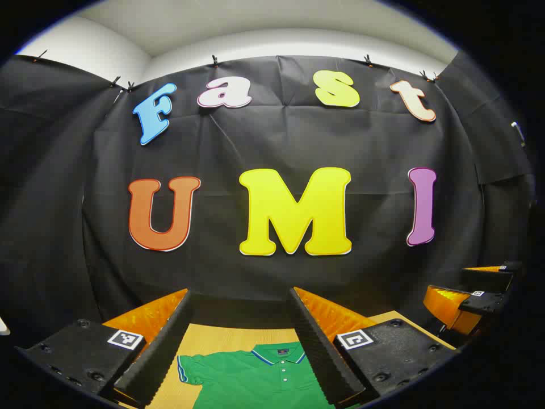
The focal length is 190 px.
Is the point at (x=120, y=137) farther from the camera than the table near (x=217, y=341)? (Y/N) Y
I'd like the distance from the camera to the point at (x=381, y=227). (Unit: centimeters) around 51.6 cm
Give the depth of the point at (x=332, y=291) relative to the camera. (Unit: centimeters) around 50.0 cm
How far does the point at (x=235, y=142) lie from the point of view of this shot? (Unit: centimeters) around 55.7 cm
